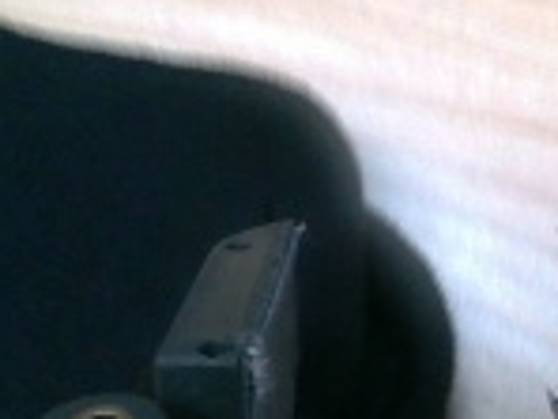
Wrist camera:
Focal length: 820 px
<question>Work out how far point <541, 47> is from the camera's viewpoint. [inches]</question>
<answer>about 6.4in</answer>
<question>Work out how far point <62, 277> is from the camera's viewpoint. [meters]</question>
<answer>about 0.152m</answer>
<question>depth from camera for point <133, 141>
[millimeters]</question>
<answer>about 168mm</answer>
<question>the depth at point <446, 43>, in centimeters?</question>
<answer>about 16.9cm</answer>
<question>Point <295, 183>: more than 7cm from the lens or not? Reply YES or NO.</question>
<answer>YES</answer>
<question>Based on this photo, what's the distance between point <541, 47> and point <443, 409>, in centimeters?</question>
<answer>about 8.0cm</answer>
